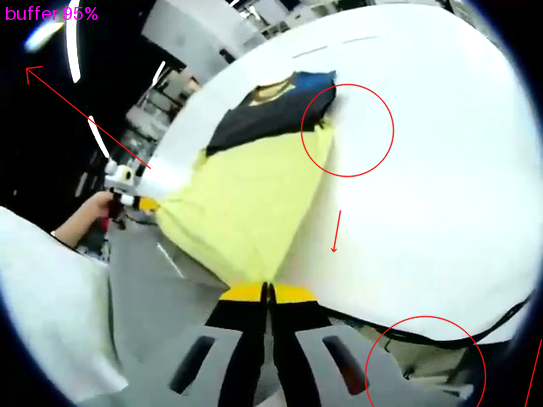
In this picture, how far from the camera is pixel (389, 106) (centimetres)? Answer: 17.1
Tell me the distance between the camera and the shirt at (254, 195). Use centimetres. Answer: 21.8
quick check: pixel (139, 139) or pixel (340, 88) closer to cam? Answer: pixel (340, 88)
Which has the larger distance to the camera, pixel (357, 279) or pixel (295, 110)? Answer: pixel (295, 110)
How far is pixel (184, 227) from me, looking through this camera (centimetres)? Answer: 25.1
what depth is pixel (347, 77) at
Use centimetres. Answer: 24.0
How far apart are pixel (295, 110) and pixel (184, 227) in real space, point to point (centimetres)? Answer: 24.7
